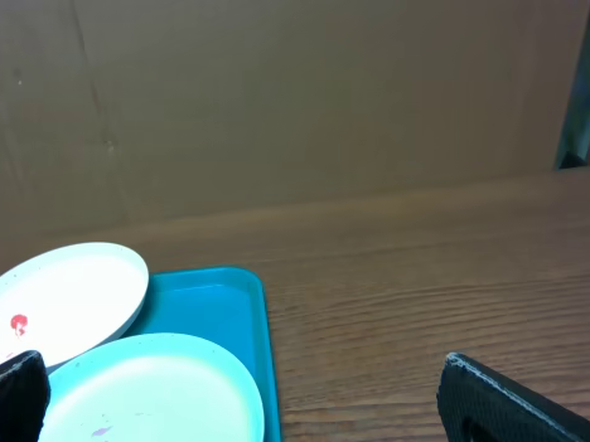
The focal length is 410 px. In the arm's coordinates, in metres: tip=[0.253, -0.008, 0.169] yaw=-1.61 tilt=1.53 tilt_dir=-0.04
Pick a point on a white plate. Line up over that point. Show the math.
White plate: at (61, 304)
Spot straight below the gripper: below the picture
Error right in the picture: about -0.218 m
Error up in the picture: about 0.283 m
Picture right, in the arm's axes = (cos(yaw), sin(yaw)) = (cos(-1.61), sin(-1.61)) = (-0.039, -0.999)
Picture up, in the arm's axes = (-sin(yaw), cos(yaw)) = (0.999, -0.039)
Move = error right * picture right + error up * picture up = -0.218 * (-0.039, -0.999) + 0.283 * (0.999, -0.039) = (0.291, 0.207) m
Target = tip + move = (0.253, -0.008) + (0.291, 0.207) = (0.544, 0.199) m
Distance to move = sqrt(0.291^2 + 0.207^2) = 0.357 m
Lined up before the move (within 0.02 m)? 0.357 >= 0.02, so no
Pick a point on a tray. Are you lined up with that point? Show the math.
Tray: at (203, 302)
Spot straight below the gripper: below the picture
Error right in the picture: about -0.064 m
Error up in the picture: about 0.273 m
Picture right, in the arm's axes = (cos(yaw), sin(yaw)) = (cos(-1.61), sin(-1.61)) = (-0.039, -0.999)
Picture up, in the arm's axes = (-sin(yaw), cos(yaw)) = (0.999, -0.039)
Move = error right * picture right + error up * picture up = -0.064 * (-0.039, -0.999) + 0.273 * (0.999, -0.039) = (0.275, 0.053) m
Target = tip + move = (0.253, -0.008) + (0.275, 0.053) = (0.528, 0.045) m
Distance to move = sqrt(0.275^2 + 0.053^2) = 0.280 m
Lined up (within 0.02 m)? 0.280 >= 0.02, so no
